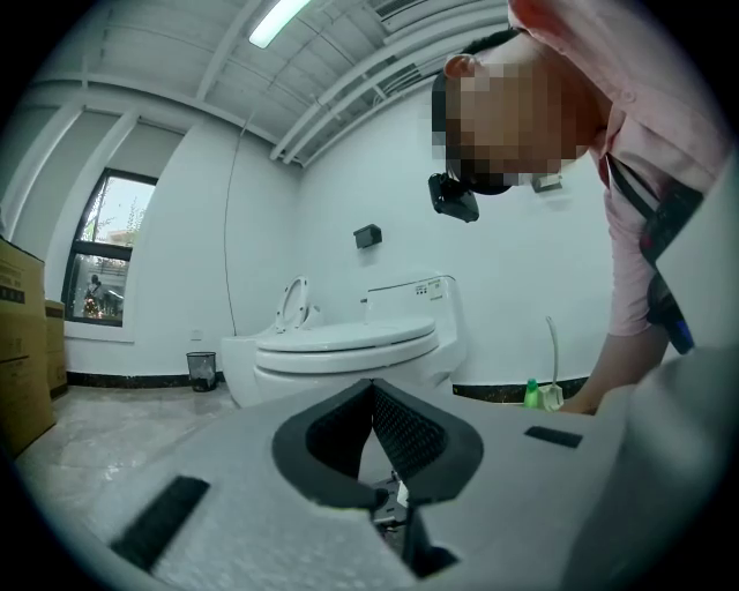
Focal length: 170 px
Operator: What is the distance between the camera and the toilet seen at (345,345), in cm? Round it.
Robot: That's 23 cm.
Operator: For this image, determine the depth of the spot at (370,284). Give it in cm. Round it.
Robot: Roughly 121 cm.
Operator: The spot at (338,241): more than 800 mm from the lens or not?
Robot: yep
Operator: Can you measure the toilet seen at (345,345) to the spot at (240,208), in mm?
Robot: ~1992 mm
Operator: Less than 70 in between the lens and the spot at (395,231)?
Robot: yep
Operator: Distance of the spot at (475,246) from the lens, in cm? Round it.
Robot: Close to 82 cm.
